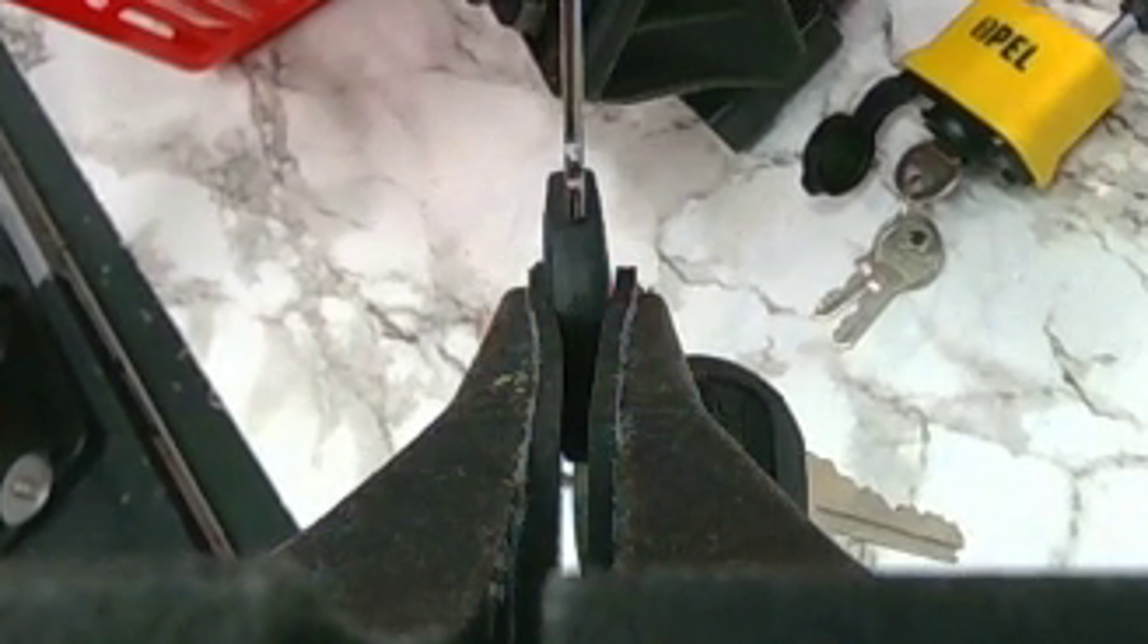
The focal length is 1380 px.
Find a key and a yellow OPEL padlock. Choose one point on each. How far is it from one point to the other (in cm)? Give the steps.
Key: pixel (904, 257), depth ≈ 36.7 cm
Yellow OPEL padlock: pixel (1013, 82), depth ≈ 34.2 cm
Gap in the image plane ≈ 5.1 cm
Depth gap = 36.7 - 34.2 = 2.5 cm
Straight-line distance = √(gap in the image plane² + depth gap²) = √(5.1² + 2.5²) = 5.7 cm
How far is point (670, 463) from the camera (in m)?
0.09
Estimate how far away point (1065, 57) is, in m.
0.34
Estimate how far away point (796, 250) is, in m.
0.39
